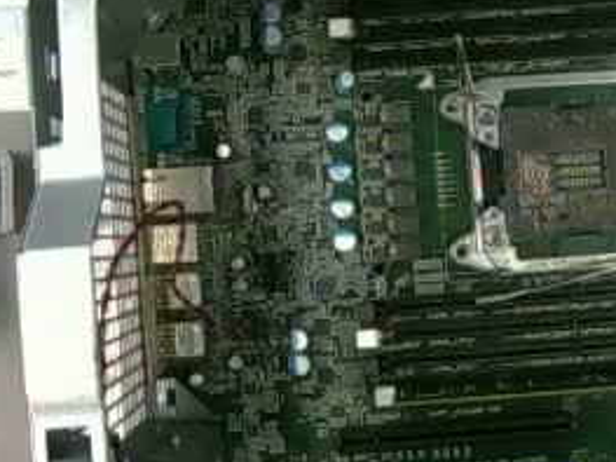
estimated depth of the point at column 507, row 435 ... 35.4 centimetres
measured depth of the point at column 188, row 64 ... 36.0 centimetres
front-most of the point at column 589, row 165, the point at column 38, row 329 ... the point at column 38, row 329
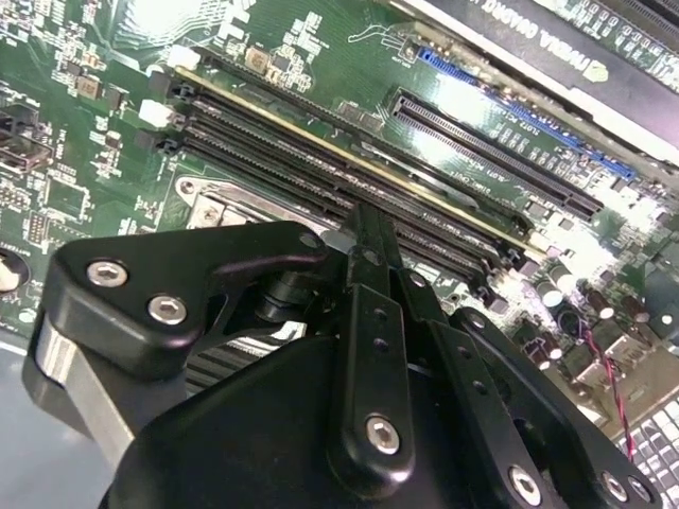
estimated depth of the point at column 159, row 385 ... 7.2 centimetres
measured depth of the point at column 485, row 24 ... 7.9 centimetres
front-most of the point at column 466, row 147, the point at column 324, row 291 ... the point at column 324, row 291
